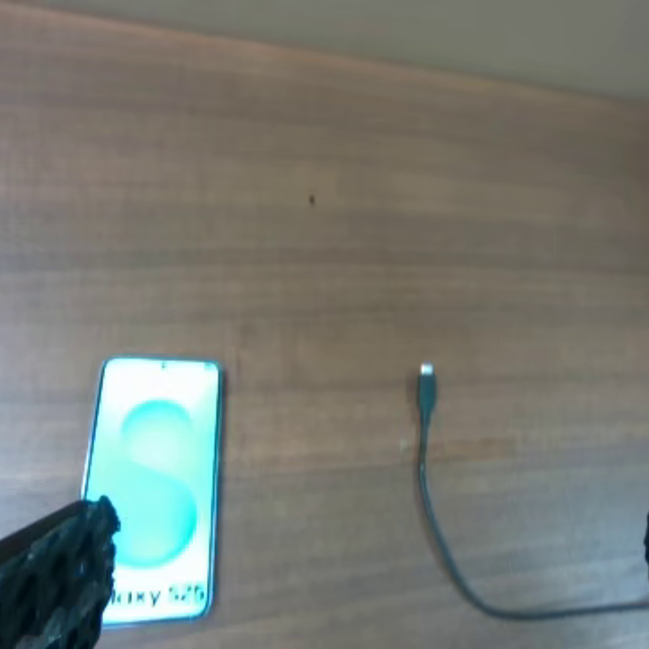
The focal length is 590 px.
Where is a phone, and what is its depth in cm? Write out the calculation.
Location: (152, 453)
Endpoints: (83, 489), (216, 495)
Size in the image = sqrt((216 - 83)**2 + (495 - 489)**2) = 133 px
Real size ~ 7.0 cm
Distance = focal length * real size / size in the image = 590 * 7.0 / 133 = 31.1 cm
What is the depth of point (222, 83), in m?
0.482
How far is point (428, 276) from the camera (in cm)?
46.0
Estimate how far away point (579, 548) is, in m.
0.398
